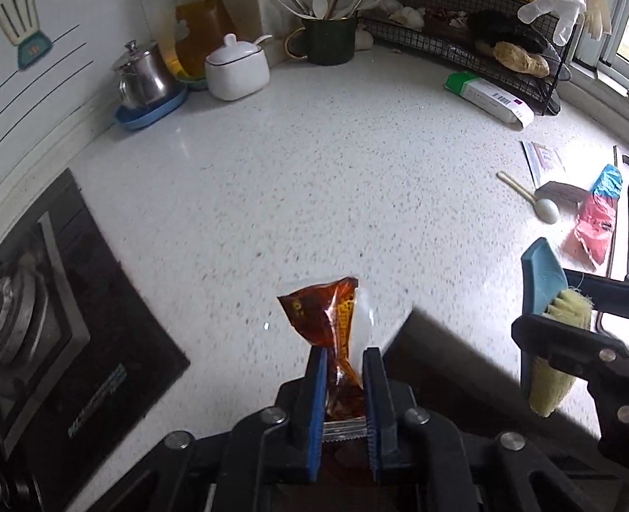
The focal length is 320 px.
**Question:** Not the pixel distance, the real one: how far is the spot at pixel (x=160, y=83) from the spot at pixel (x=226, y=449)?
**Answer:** I get 19.5 in.

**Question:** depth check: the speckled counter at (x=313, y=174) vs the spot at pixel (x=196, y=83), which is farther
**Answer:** It would be the spot at pixel (x=196, y=83).

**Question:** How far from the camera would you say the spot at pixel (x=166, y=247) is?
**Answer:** About 10.5 in from the camera.

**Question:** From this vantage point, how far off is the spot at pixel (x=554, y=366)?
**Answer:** Its depth is about 3.5 in.

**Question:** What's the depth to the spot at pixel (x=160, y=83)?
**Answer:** Looks like 15.1 in.

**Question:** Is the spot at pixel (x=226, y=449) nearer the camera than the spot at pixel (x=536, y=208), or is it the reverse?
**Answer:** The spot at pixel (x=226, y=449) is closest.

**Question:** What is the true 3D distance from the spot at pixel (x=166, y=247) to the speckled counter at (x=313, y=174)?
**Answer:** The distance is about 6.1 in.

